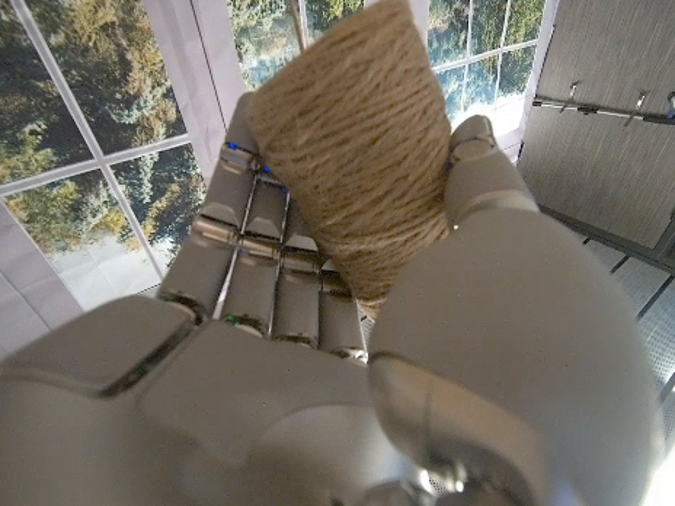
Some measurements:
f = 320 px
Query: Tell me the distance from the viewpoint to pixel 658,37.
Result: ~1.39 metres
Query: Give the depth of pixel 106,115 relative to the camera.
Result: ~0.43 metres
Query: From the camera's viewpoint, is pixel 157,166 closer in than pixel 637,140? (yes/no)
Result: yes
Query: Pixel 616,82 closer than 1 metre to the lens? (yes/no)
Result: no
Query: Is the gap between the camera and pixel 642,260 smaller than 3 metres? (yes/no)
Result: yes
Query: Report the depth value at pixel 125,15.
Result: ~0.40 metres
Query: Could you tell me how far apart pixel 106,115 and pixel 658,37 really are?
Result: ~2.04 metres
Query: What is the Euclidean distance between pixel 642,260 and pixel 616,82?
Result: ~0.87 metres
